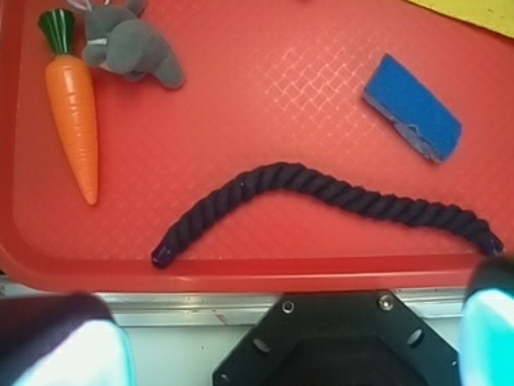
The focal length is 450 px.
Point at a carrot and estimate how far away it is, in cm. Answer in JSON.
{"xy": [75, 121], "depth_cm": 27.1}
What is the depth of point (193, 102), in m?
0.29
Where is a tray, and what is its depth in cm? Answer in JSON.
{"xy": [293, 257], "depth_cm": 28.4}
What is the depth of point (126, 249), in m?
0.28
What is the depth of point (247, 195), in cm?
28.2
